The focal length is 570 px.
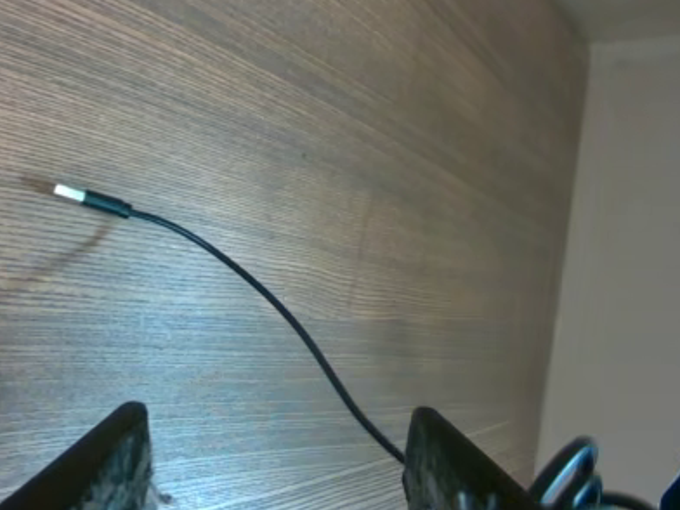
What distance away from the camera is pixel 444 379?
563mm

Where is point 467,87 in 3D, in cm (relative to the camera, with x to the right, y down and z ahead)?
(11.8, -15.7, 53.4)

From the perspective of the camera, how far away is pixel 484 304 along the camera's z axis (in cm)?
61.6

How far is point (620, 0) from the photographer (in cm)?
67.5

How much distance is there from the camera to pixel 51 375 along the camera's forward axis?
0.824 feet

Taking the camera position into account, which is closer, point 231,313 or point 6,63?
point 6,63

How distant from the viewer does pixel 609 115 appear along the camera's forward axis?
790mm

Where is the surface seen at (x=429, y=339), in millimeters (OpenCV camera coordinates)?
(80, 77, 529)

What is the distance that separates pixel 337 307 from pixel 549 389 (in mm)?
505

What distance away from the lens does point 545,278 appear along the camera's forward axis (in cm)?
75.5

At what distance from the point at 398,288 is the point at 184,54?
266 mm

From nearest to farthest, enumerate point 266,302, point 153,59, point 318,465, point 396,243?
point 153,59 < point 266,302 < point 318,465 < point 396,243

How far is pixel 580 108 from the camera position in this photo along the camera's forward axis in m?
0.788

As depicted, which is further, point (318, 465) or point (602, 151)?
point (602, 151)

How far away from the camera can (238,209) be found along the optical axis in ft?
1.084

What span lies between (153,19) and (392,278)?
278mm

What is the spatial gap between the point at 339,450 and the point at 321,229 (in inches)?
6.82

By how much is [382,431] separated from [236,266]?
0.228m

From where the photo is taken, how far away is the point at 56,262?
0.247m

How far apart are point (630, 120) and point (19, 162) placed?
2.513 ft

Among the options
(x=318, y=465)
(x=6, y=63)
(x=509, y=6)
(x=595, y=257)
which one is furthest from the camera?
(x=595, y=257)

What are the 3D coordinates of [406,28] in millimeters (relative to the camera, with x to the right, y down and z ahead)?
(52, -180, 447)

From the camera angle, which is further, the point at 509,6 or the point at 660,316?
the point at 660,316
